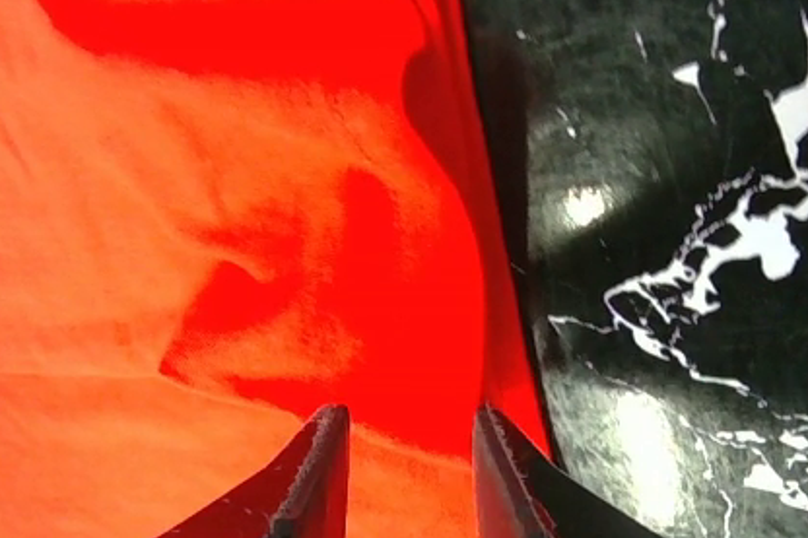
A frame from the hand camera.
Looking at the image, how far left or right of the fingertips is the red cloth at (158, 202) (mm)? Use signs: + is right.
-62
gripper pushed 29 millimetres where it points... still short of the red cloth at (158, 202)? Yes or no?
yes
